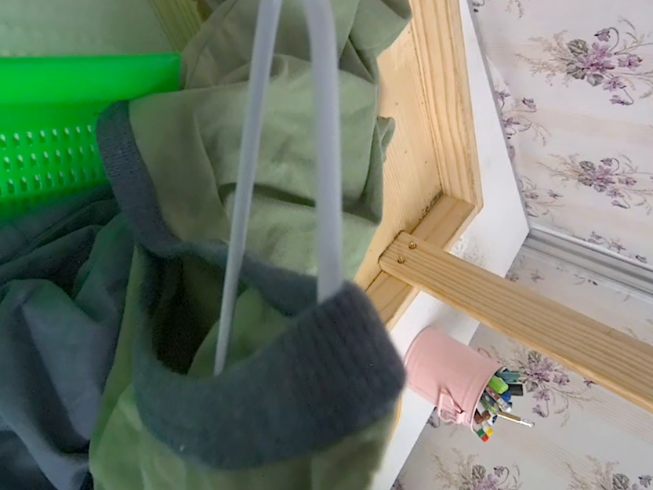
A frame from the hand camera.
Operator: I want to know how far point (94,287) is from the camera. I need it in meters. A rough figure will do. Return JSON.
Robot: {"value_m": 0.26}
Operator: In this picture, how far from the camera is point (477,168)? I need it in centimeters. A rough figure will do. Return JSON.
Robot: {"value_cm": 59}
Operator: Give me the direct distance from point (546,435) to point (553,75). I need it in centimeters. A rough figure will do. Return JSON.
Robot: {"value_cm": 55}
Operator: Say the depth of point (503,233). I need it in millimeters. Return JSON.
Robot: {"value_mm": 857}
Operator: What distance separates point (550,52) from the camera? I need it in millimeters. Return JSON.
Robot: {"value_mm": 620}
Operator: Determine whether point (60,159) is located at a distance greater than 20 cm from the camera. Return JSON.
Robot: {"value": true}
